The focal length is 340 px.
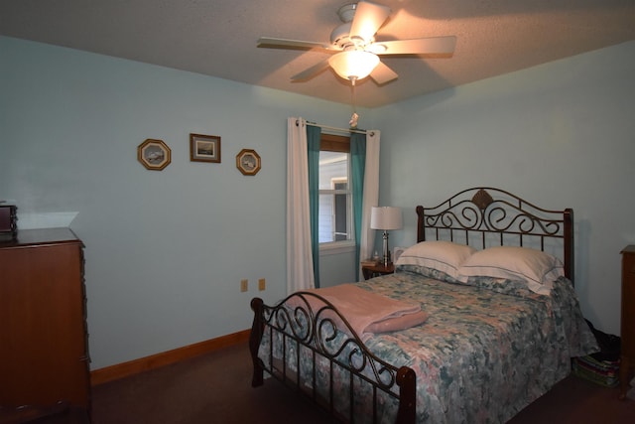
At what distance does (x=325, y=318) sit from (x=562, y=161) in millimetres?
2443

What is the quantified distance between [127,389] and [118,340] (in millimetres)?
401

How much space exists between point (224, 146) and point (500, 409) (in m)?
2.95

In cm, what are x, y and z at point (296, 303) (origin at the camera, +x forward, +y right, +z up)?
(236, -15, -64)

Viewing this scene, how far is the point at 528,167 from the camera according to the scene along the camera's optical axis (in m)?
3.07

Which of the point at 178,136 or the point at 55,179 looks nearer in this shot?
the point at 55,179

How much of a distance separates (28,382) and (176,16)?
2.25m

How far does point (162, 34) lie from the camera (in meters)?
2.34

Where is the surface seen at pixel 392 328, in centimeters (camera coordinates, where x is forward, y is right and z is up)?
(190, 42, -65)

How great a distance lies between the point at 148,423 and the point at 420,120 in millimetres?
3750

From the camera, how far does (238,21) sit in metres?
2.17

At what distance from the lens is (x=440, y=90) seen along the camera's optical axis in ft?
12.1

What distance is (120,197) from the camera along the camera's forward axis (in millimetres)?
2758

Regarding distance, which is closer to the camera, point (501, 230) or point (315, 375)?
point (315, 375)

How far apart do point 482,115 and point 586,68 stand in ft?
2.79

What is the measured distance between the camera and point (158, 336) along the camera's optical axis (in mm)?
2949

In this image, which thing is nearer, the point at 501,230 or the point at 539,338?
the point at 539,338

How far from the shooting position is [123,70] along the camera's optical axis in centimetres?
275

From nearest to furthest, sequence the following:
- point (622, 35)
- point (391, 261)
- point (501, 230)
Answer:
point (622, 35) < point (501, 230) < point (391, 261)

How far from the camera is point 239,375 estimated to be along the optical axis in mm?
2752

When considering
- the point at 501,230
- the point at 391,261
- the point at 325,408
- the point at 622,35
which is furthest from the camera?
the point at 391,261

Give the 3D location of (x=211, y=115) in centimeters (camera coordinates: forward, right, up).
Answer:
(321, -100, 91)

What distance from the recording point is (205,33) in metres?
2.33
